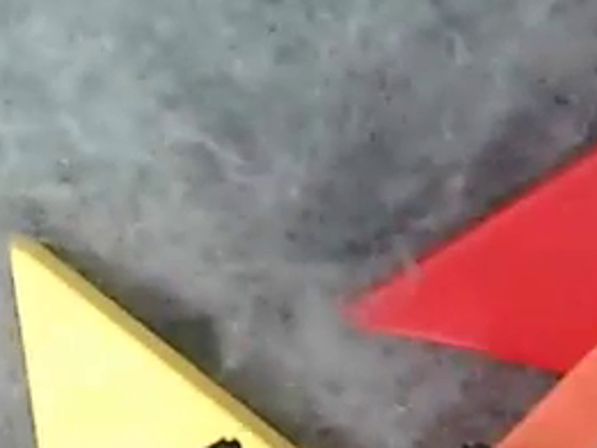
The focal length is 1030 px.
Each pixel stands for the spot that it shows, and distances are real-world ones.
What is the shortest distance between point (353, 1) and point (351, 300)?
4.2 cm

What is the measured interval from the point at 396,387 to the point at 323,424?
1.2 cm

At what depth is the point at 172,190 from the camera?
15.0cm

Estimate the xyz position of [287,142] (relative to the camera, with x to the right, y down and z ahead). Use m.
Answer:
(-0.002, -0.011, 0.148)

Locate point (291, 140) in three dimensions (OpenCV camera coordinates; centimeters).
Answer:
(-0.1, -1.2, 14.8)

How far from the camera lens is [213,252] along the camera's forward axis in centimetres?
15.1

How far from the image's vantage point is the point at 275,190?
0.149 m

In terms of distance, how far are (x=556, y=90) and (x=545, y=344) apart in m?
0.035

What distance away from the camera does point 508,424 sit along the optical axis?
0.148m

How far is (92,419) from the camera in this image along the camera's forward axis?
146 mm

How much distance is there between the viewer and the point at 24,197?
6.03 inches

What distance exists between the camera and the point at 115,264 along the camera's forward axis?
0.152 metres

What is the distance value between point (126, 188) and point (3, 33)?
0.091 feet

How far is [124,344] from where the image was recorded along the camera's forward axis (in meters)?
0.144

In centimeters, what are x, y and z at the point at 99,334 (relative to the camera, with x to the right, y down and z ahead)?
(-2.8, 1.6, 14.4)

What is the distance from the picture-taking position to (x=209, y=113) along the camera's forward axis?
0.149 meters

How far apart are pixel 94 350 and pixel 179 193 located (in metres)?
0.026

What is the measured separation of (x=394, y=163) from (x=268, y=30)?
2.5cm
